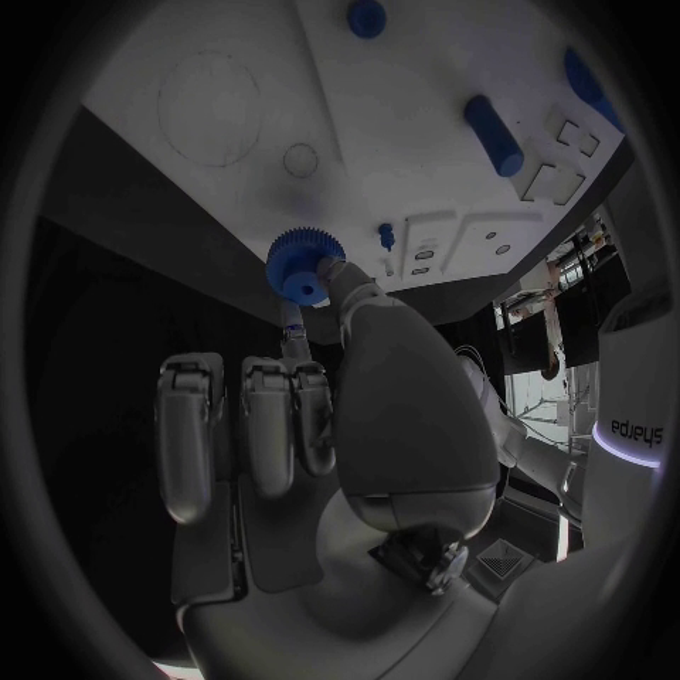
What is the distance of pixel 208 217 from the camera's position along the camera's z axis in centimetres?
12.8

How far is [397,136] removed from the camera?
0.08 metres

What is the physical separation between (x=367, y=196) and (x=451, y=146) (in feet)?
0.24

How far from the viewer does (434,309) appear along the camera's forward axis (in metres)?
0.47

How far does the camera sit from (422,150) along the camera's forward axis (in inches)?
3.39

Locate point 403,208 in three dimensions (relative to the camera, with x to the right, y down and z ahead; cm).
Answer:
(6.0, -9.4, 15.0)

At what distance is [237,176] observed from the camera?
101 mm

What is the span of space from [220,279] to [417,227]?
24.2 centimetres

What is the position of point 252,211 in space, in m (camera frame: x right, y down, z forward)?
(-0.068, -0.084, 0.133)

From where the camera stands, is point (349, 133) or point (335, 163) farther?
point (335, 163)

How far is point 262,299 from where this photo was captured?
0.30m

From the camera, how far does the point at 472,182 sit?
114 millimetres

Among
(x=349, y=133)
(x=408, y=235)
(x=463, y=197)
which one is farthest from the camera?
(x=408, y=235)

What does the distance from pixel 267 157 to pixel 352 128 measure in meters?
0.06

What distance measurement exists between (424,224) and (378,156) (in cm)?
8.8

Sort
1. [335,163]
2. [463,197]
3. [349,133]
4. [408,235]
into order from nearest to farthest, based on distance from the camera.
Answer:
[349,133] → [335,163] → [463,197] → [408,235]

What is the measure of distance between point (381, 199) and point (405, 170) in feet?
0.10

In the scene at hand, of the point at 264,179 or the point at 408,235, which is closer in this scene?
the point at 264,179

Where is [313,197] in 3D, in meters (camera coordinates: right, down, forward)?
(-0.018, -0.089, 0.133)

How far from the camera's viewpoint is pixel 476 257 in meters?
0.21

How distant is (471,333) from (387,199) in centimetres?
162.4

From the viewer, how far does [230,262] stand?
0.19 meters

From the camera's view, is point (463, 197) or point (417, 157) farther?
point (463, 197)
